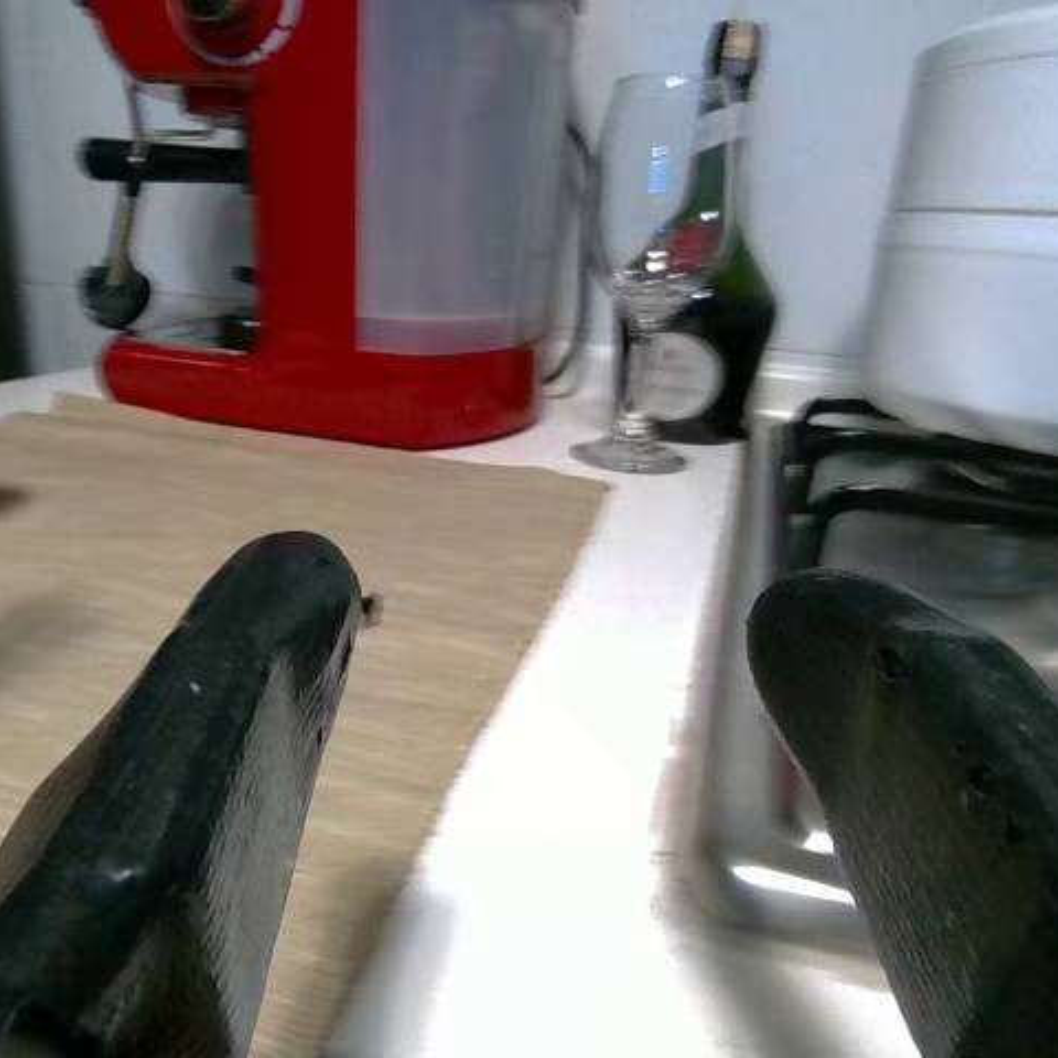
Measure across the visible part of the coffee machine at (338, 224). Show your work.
True span ≈ 27.2 cm
Edges: (115, 224), (558, 224)
Span in pixels = 558 - 115 = 443 px
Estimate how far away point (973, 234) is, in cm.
38.1
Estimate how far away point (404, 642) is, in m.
0.270
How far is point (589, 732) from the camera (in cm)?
23.2
